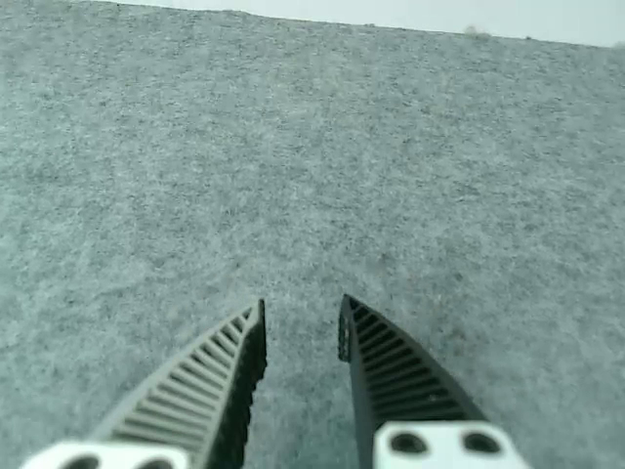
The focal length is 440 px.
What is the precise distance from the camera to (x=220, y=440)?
80 millimetres

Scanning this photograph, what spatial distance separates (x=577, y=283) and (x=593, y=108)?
15.3 centimetres

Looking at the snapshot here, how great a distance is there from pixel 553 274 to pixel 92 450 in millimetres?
208

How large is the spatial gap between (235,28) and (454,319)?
26.8 centimetres

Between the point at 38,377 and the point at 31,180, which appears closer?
the point at 38,377

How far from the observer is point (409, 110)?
0.29m

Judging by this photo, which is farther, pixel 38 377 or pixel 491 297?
pixel 491 297

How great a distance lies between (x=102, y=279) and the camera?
197mm

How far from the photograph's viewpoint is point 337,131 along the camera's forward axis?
0.27 meters

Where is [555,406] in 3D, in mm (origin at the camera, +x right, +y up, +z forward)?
(96, -67, 173)

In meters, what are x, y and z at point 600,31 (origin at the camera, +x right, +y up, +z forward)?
(0.226, 0.159, 0.343)

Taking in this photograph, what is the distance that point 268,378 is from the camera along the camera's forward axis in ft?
0.57

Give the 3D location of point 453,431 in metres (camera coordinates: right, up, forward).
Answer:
(0.023, -0.032, 0.072)

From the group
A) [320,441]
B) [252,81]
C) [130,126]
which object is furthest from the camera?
[252,81]

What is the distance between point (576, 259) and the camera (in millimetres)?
219

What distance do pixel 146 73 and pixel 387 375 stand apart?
10.80 inches

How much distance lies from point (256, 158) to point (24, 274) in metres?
0.13

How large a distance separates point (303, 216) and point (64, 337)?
0.12m

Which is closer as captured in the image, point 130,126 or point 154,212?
point 154,212

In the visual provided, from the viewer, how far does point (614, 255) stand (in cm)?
22.2

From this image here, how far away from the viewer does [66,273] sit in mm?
199

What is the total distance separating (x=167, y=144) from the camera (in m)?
0.25

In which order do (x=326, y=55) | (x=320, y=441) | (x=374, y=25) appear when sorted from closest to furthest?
(x=320, y=441), (x=326, y=55), (x=374, y=25)
